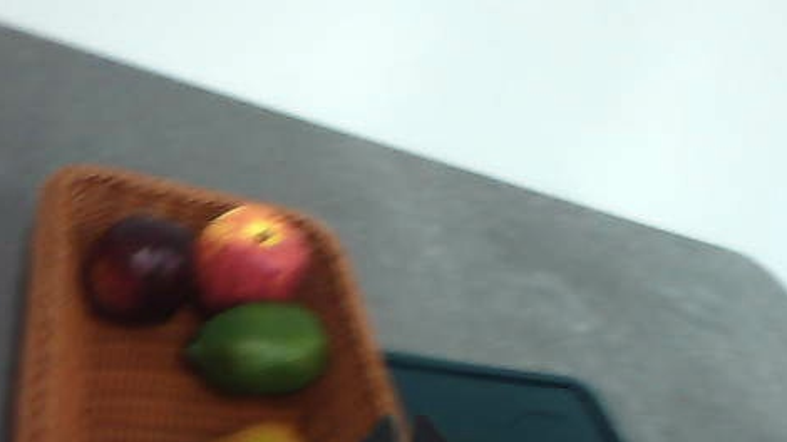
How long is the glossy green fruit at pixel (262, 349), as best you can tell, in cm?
around 8.3 cm

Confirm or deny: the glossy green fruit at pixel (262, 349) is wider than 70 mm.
no

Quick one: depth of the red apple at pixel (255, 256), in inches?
around 18.3 in

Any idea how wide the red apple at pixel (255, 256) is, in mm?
around 73 mm

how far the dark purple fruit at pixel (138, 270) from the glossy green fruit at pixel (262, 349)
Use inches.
around 3.3 in

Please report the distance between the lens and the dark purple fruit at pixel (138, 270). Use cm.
around 43.3 cm

